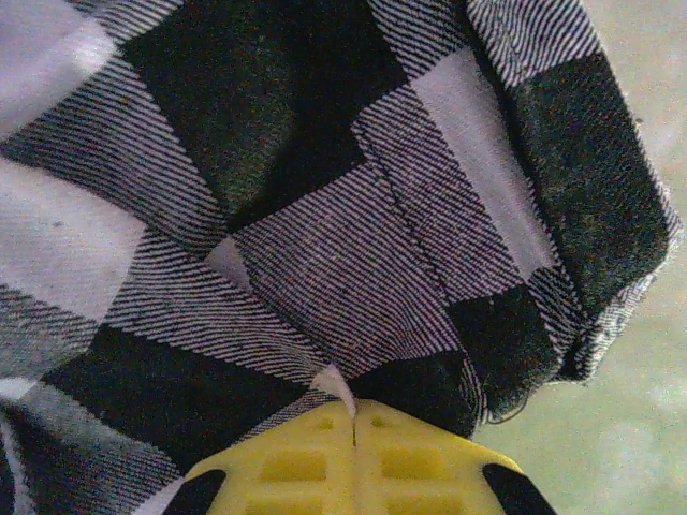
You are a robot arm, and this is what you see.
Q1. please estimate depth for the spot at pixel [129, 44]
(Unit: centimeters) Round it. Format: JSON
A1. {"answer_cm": 8}

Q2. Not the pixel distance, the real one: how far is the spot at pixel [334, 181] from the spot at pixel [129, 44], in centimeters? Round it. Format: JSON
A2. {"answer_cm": 4}

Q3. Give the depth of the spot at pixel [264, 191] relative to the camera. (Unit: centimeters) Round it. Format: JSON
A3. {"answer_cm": 8}

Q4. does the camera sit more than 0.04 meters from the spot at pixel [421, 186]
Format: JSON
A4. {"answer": true}

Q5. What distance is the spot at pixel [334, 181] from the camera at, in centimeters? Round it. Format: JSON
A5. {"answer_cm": 8}

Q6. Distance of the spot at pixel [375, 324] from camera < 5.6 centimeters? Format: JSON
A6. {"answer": false}

